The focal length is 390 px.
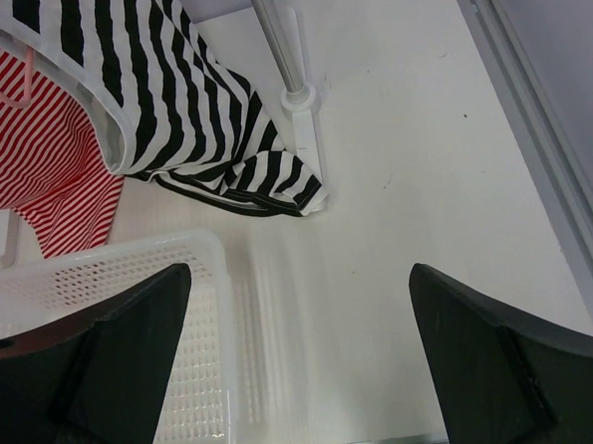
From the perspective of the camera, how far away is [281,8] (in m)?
0.682

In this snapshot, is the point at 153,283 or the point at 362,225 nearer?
the point at 153,283

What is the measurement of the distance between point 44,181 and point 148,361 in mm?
560

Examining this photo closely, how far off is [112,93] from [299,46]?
37.3 cm

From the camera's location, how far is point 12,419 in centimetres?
6.1

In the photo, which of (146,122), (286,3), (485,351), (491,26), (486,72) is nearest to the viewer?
(485,351)

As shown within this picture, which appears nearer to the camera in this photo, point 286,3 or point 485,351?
point 485,351

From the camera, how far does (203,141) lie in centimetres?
44.4

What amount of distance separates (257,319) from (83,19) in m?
0.361

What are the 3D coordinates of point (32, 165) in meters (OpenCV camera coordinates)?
(-0.355, -0.076, 0.526)

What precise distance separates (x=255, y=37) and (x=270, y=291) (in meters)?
0.442

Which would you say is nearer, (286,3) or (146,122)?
(146,122)

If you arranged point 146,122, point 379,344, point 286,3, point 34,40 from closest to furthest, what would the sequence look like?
point 34,40
point 146,122
point 379,344
point 286,3

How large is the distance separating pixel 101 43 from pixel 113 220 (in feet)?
1.010

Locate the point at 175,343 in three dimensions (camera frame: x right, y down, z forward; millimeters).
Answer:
(-42, 43, 137)

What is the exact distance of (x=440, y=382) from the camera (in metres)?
0.119

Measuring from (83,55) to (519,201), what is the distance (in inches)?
19.19

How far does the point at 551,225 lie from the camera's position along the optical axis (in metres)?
0.458

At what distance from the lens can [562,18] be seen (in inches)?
19.15

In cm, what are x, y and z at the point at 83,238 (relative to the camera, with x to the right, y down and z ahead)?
(-31.6, 2.5, 58.0)

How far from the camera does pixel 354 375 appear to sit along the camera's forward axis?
44.1 cm

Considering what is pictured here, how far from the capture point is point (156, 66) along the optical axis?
0.418 m

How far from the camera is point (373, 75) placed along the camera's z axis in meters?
0.587
